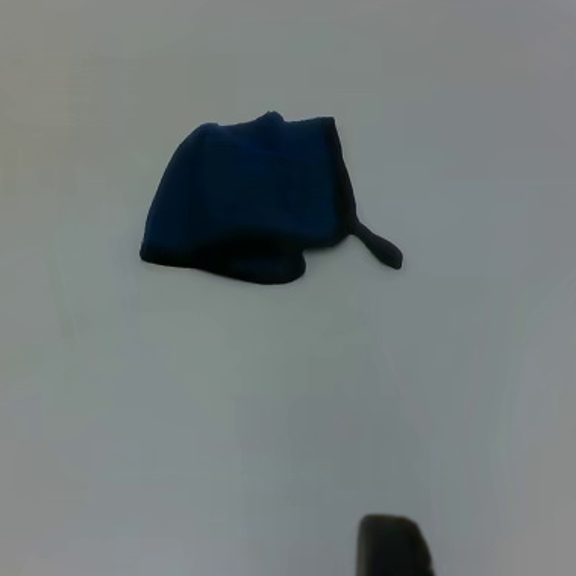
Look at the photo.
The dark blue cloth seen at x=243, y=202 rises 0.018 meters from the tabletop.
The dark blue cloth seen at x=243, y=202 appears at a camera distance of 0.593 meters.
